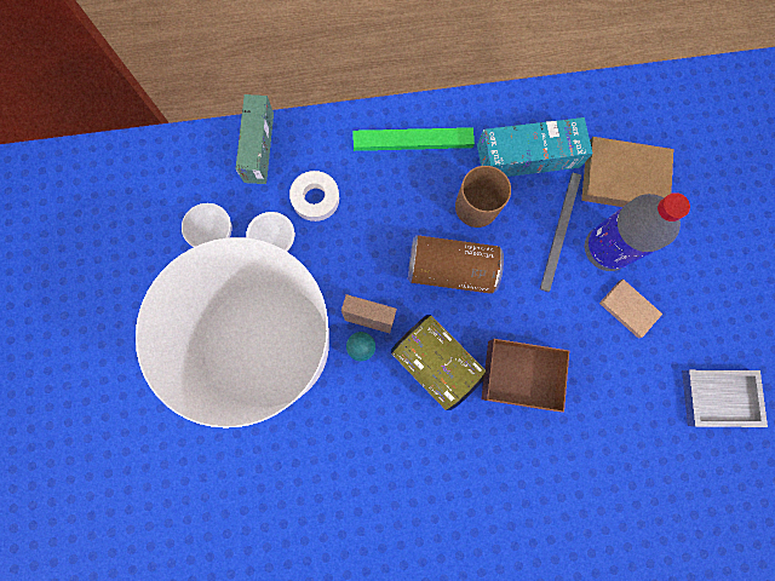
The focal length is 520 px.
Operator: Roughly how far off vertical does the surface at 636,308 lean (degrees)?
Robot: 90°.
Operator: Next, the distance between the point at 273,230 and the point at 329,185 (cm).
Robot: 10 cm.
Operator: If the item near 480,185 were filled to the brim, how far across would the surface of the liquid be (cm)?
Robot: 6 cm.
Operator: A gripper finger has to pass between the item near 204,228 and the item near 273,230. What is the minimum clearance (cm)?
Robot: 2 cm.
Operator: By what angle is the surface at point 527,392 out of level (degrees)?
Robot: 0°.
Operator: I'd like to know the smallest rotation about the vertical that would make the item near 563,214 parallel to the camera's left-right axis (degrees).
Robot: 72°.
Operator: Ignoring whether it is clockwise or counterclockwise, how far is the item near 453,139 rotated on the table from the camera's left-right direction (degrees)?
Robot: 2°.
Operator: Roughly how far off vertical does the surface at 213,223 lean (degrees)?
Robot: 90°.
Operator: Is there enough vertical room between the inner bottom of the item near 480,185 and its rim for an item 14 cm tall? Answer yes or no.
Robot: No.
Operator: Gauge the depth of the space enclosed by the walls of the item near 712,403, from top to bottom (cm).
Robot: 1 cm.
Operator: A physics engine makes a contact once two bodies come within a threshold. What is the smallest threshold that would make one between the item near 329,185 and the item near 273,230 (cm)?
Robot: 2 cm.
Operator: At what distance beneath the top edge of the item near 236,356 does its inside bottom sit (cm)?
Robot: 17 cm.
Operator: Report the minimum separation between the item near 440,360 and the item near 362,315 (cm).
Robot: 2 cm.
